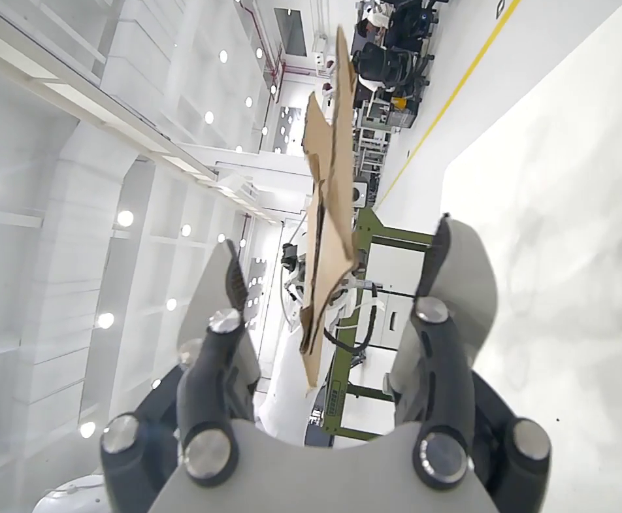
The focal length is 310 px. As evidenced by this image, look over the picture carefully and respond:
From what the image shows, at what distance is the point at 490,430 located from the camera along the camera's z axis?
6.9cm

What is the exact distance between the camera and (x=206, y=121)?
16.615 ft

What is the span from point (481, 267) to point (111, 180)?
4.996m

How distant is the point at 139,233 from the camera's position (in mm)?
4584

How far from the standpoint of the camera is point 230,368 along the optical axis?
0.080 m

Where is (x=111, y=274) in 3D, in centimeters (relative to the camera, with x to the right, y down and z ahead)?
(-276.3, 25.3, 450.7)

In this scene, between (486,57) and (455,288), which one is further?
(486,57)

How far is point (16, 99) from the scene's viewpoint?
120.92 inches

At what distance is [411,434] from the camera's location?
0.062 m

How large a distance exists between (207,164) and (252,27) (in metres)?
2.446

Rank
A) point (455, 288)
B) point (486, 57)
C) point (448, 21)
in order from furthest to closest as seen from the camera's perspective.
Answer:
point (448, 21)
point (486, 57)
point (455, 288)

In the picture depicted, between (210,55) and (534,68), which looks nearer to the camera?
(534,68)

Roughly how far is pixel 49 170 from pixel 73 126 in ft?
1.871

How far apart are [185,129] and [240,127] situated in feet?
4.390

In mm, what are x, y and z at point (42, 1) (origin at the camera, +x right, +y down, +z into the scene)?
(-2595, -2426, 2788)

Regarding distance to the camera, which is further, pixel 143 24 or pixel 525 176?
pixel 143 24

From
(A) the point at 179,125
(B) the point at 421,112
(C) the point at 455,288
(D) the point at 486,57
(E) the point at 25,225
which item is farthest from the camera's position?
(A) the point at 179,125

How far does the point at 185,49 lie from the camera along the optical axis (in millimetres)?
4107

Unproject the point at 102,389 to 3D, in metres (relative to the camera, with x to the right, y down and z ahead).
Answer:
(-2.699, 1.716, 4.212)

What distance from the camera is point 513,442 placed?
2.53 inches

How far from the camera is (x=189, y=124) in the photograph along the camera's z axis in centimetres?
480.6

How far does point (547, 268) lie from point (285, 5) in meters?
5.629

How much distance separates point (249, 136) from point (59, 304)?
3.937 m
